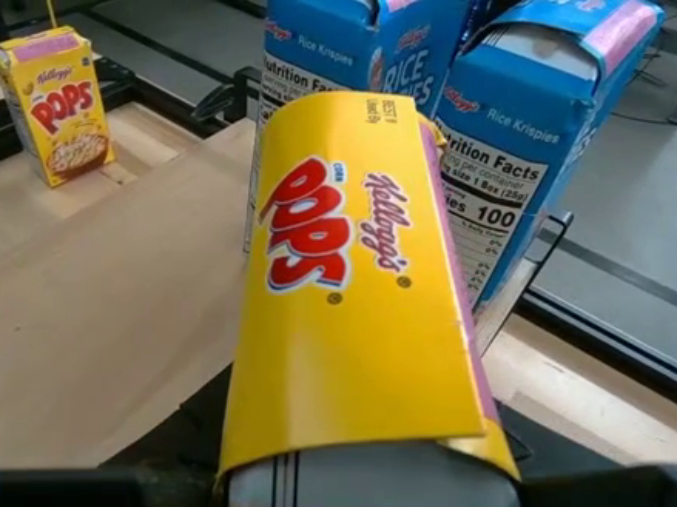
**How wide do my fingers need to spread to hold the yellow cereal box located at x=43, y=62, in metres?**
~0.079 m.

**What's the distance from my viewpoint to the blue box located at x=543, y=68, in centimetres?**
~12.2 cm.

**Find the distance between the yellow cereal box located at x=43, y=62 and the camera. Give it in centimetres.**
~41.9 cm.

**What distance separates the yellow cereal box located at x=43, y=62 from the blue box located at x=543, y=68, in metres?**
~0.420 m.

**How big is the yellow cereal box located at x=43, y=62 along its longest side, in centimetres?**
~13.0 cm.

